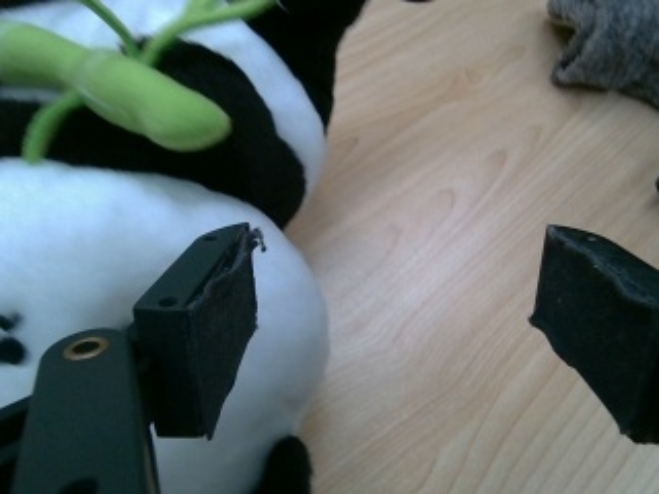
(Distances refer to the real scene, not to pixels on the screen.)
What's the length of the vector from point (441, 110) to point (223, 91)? They're about 183 mm apart.
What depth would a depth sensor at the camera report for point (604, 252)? Approximately 83 mm.
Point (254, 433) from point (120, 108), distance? ~102 mm
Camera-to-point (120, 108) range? Maybe 117 mm.
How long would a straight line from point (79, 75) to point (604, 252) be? The distance is about 137 mm.
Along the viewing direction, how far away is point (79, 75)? Its depth is about 124 mm.
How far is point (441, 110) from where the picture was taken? Point (441, 110) sits about 287 mm away.
